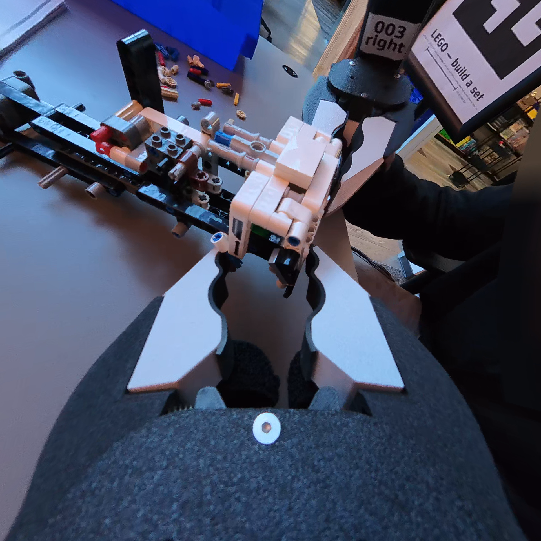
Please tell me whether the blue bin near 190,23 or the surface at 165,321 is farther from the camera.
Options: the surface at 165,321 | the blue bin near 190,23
the blue bin near 190,23

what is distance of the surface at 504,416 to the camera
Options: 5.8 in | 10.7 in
10.7 in

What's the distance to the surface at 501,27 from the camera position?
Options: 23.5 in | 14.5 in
14.5 in

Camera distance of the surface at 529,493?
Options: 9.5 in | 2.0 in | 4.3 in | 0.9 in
9.5 in

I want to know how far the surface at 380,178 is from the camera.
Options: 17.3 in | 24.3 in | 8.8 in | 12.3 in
12.3 in

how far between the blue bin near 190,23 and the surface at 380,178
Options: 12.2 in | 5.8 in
12.2 in

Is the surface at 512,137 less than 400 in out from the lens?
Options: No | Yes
Yes

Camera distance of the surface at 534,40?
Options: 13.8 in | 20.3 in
13.8 in

